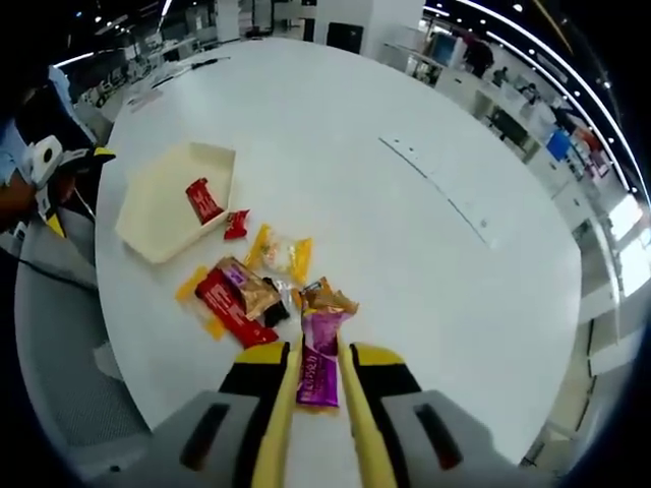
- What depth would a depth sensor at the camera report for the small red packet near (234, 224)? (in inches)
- 9.6in from the camera.
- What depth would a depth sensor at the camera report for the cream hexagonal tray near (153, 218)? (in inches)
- 9.8in from the camera.
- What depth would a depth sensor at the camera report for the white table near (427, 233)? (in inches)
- 11.1in from the camera.
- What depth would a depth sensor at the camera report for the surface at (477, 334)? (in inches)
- 8.6in from the camera.
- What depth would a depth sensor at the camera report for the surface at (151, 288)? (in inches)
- 8.3in from the camera.
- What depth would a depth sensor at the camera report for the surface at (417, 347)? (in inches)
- 8.3in from the camera.
